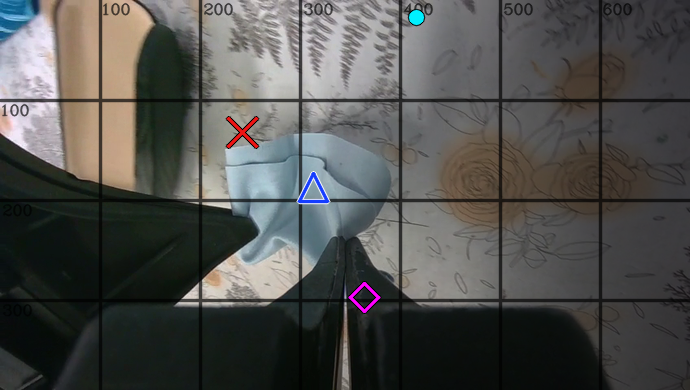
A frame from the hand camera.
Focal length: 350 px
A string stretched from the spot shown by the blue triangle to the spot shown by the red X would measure 9.8 centimeters.
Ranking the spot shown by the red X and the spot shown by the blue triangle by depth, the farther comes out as the spot shown by the red X.
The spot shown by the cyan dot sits 15.0 centimeters from the camera.
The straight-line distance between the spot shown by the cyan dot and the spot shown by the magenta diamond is 12.5 centimeters.
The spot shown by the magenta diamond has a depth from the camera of 8.2 centimeters.
